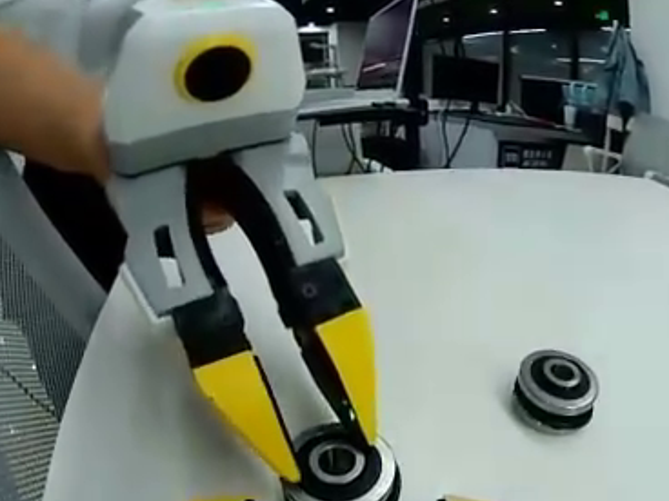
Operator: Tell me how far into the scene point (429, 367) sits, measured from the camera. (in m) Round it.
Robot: 0.19
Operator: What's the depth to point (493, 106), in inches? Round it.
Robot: 104
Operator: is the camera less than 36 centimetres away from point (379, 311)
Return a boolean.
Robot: True
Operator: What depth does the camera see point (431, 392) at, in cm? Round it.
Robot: 17
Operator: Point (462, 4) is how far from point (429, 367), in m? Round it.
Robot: 5.17
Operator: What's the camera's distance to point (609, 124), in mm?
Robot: 1865
